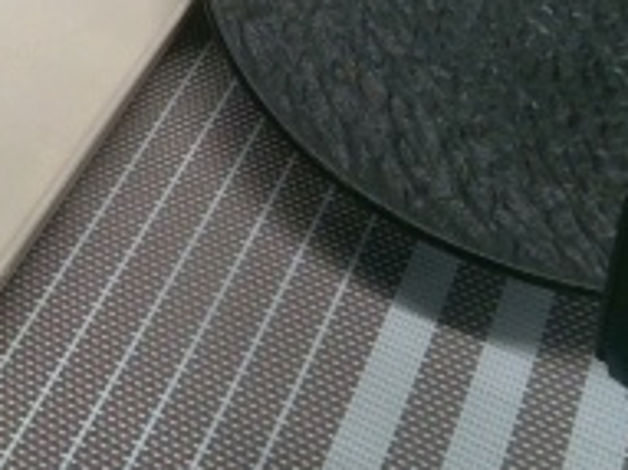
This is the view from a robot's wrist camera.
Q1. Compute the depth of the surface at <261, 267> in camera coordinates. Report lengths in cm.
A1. Close to 18.3 cm.

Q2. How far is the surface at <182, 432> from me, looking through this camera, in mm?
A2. Estimated at 164 mm.

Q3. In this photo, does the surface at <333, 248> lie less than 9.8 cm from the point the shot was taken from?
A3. nope

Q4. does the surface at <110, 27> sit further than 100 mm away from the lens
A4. yep

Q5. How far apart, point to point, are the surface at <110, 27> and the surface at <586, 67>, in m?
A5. Straight line: 0.135 m.

